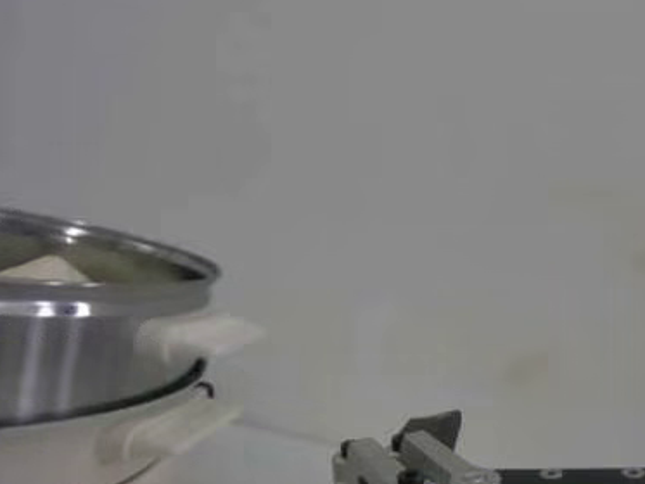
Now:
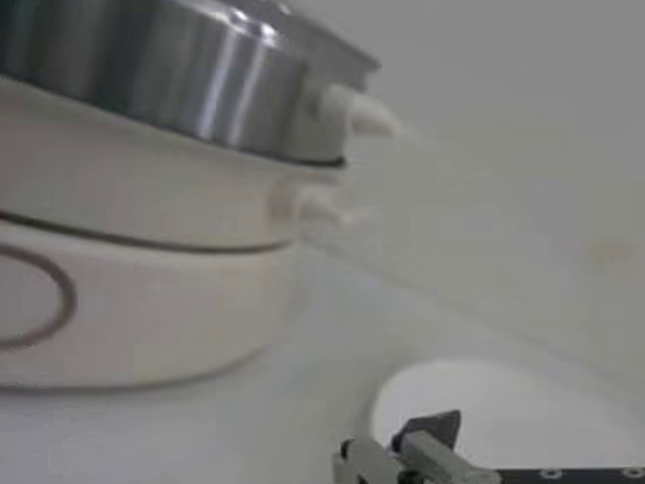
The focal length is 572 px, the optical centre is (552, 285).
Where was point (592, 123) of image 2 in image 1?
[484, 252]
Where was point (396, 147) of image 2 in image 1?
[302, 313]
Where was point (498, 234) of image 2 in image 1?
[417, 374]
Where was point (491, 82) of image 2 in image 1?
[382, 233]
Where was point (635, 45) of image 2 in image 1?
[509, 173]
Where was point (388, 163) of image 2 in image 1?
[297, 329]
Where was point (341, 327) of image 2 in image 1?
out of view
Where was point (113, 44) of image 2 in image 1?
out of view
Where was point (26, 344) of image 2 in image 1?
out of view
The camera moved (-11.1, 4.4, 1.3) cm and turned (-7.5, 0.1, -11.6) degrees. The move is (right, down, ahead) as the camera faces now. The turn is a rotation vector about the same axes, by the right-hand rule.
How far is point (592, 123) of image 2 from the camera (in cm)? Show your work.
Same point in image 1: (484, 252)
Lens distortion: small
Corrected for the turn = (484, 252) rotated by (7.5, -0.1, 11.6) degrees = (498, 163)
Disparity in x = 498 - 592 = -94 px
Pixels from centre = 498 - 552 = -54 px
Depth = (focal length * move right - pixels from centre * move ahead) / disparity = (572 * (-11.1) - (-54) * 1.3) / (-94) = (-6349.2 - (-70.2)) / (-94) = -6279 / (-94) = 66.8 cm
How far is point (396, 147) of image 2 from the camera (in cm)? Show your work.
Same point in image 1: (302, 313)
Lens distortion: small
Corrected for the turn = (302, 313) rotated by (7.5, -0.1, 11.6) degrees = (306, 187)
Disparity in x = 306 - 396 = -90 px
Pixels from centre = 306 - 552 = -246 px
Depth = (focal length * move right - pixels from centre * move ahead) / disparity = (572 * (-11.1) - (-246) * 1.3) / (-90) = (-6349.2 - (-319.8)) / (-90) = -6029.4 / (-90) = 67.0 cm
